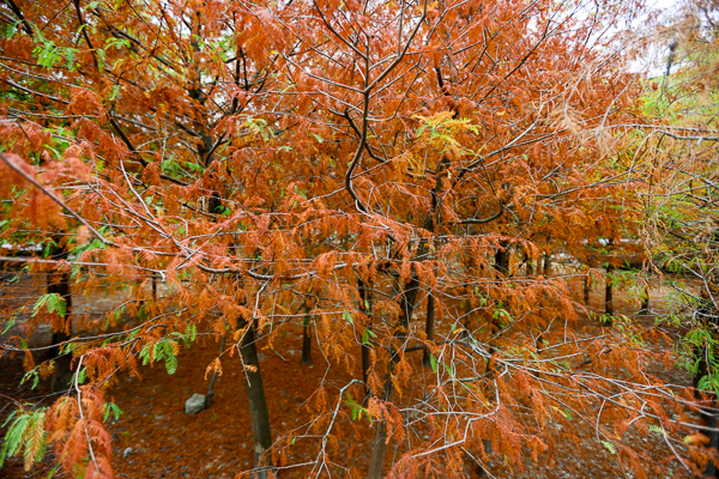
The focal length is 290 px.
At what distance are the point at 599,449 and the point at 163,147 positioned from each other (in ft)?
29.3

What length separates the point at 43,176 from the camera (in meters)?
1.39

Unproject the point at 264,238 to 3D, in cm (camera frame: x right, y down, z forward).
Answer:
(-90, -1, 277)

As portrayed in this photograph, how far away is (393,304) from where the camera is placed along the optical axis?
3342 millimetres

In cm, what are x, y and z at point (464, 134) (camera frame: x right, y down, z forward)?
(114, -114, 319)

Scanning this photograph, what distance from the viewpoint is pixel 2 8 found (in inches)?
146

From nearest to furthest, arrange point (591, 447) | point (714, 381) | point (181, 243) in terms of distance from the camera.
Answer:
point (181, 243), point (714, 381), point (591, 447)

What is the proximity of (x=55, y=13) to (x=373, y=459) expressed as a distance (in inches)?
276

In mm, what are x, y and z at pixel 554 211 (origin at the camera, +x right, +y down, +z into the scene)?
(2471, -357, 3725)

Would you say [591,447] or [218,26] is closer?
[218,26]

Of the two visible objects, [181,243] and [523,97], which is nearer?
[181,243]

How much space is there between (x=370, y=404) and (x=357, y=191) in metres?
2.22

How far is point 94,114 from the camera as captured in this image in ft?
10.3

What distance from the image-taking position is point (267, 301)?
2.93 meters

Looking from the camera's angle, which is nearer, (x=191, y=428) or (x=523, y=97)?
(x=523, y=97)

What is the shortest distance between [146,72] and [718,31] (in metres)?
5.93

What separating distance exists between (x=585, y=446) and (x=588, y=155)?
559 centimetres

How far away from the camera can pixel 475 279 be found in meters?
3.67

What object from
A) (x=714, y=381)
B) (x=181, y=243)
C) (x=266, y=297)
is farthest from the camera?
(x=714, y=381)

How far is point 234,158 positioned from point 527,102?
11.1 feet

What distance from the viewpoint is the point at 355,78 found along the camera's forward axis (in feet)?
11.5

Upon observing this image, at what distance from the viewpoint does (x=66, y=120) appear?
4.91 m

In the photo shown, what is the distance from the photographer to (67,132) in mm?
3215
